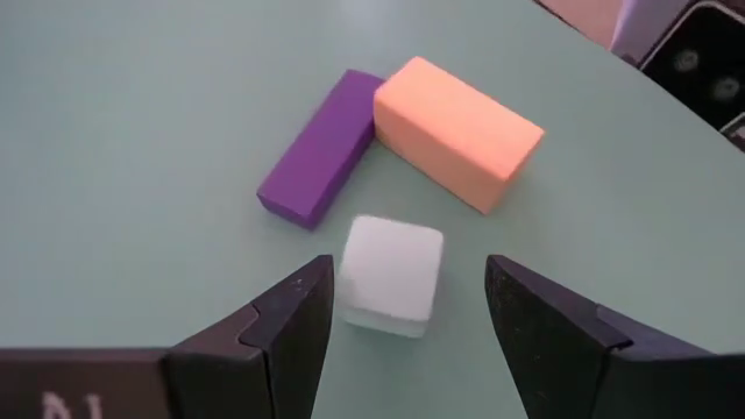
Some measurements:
Q1. If a spotlight sweeping sideways lit the purple bar first and then the salmon-orange block located at (x=459, y=132), which way was it moving, left or right?
[1] right
[2] left
A1. 1

Q2. If a wiper moved leftward across the whole photo, which would it pass later, the salmon-orange block located at (x=459, y=132) or the purple bar?
[1] the purple bar
[2] the salmon-orange block
A2. 1

Q3. Which of the white cube located at (x=390, y=276) or the purple bar would a wiper moving upward from the image's bottom border reach sooner?
[1] the purple bar
[2] the white cube
A3. 2

Q4. If a horizontal line sweeps up the photo from its bottom edge, which would it touch first, the white cube located at (x=390, y=276) or the purple bar?
[1] the white cube
[2] the purple bar
A4. 1

